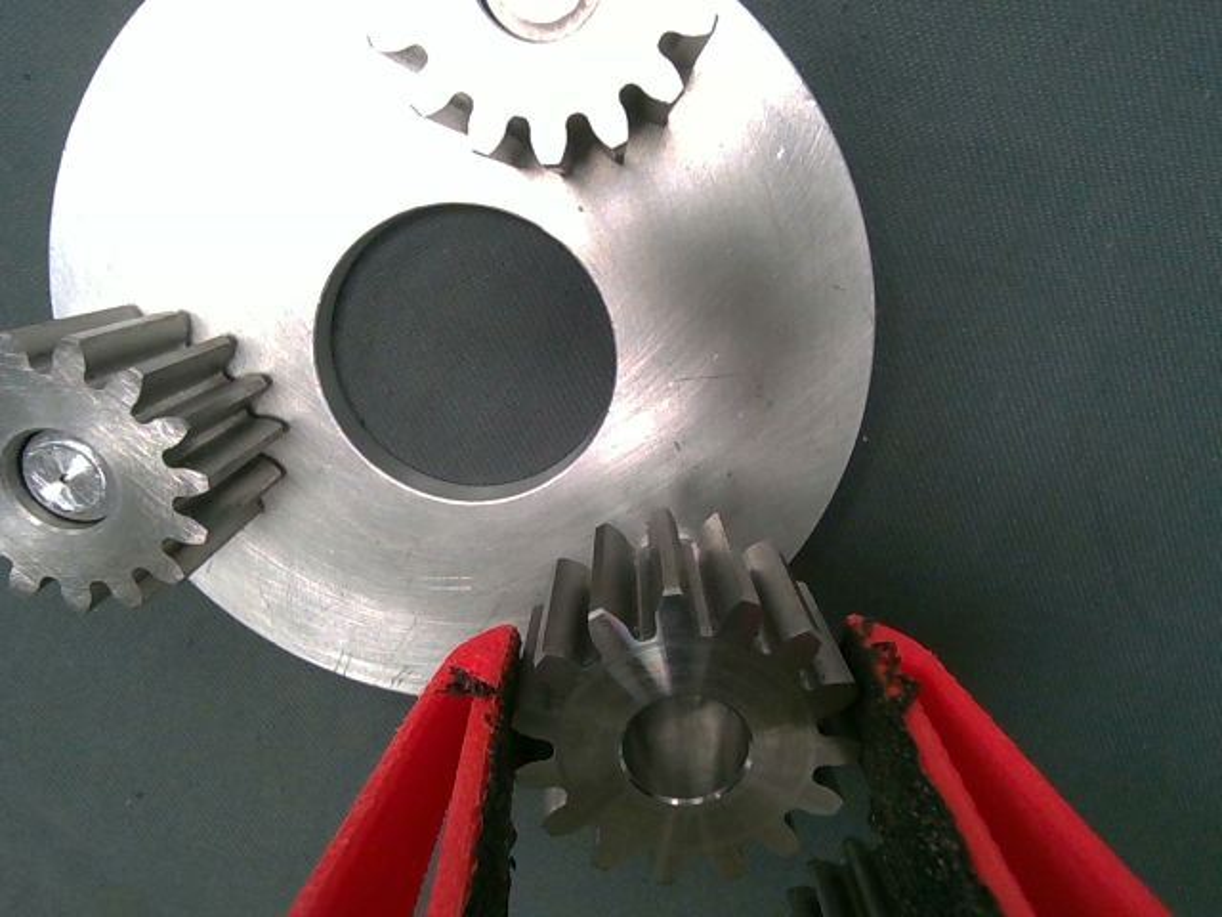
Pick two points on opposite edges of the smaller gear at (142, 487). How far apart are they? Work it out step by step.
True size ~ 4.1 cm
Edges: (142, 316), (142, 600)
Size in pixels = 600 - 316 = 284 px
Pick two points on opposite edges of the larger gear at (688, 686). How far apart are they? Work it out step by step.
True size ~ 4.3 cm
Edges: (673, 876), (701, 530)
Size in pixels = sqrt((701 - 673)**2 + (876 - 530)**2) = 347 px
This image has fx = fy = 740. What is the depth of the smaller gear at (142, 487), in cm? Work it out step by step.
Distance = focal length * true size / size in pixels = 740 * 4.1 / 284 = 10.7 cm
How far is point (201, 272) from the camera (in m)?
0.116
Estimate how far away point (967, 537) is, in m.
0.141
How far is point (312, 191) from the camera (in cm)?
11.4
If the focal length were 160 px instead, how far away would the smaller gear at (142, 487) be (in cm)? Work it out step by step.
Distance = focal length * true size / size in pixels = 160 * 4.1 / 284 = 2.3 cm
